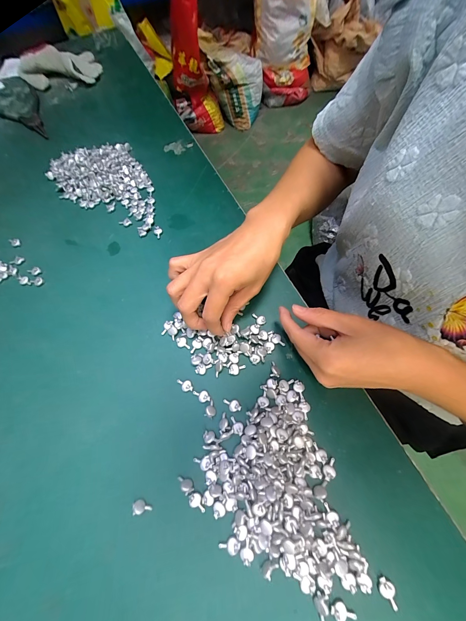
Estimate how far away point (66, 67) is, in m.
0.529
